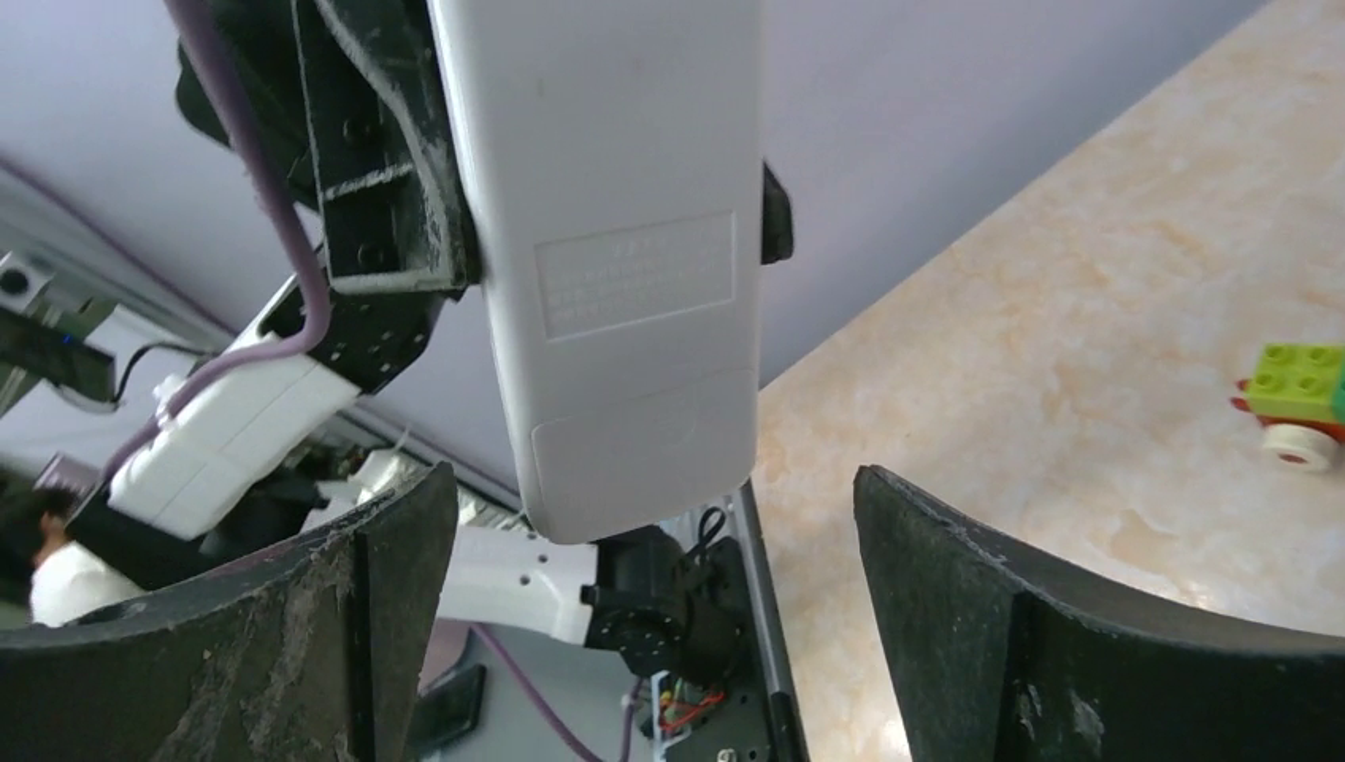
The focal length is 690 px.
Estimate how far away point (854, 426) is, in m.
0.59
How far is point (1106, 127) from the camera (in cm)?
56.0
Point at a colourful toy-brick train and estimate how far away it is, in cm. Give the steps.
Pixel: (1291, 389)
Edges: (1287, 345), (1287, 465)
Size in pixels = 465 − 345 = 120 px
True size ≈ 6.1 cm
Depth = focal length × true size ÷ size in pixels = 690 × 6.1 ÷ 120 = 35.1 cm
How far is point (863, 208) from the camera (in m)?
0.65
